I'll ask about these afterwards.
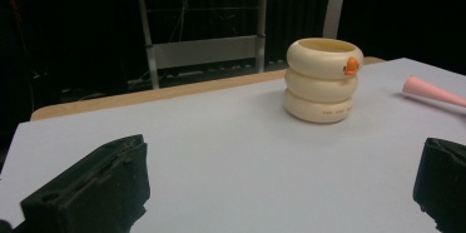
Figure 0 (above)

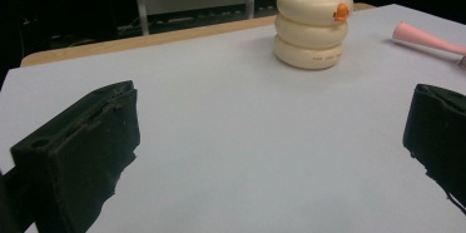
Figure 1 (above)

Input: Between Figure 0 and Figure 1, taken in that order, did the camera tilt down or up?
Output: down
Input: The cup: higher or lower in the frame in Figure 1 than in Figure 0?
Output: higher
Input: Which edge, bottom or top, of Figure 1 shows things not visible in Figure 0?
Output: bottom
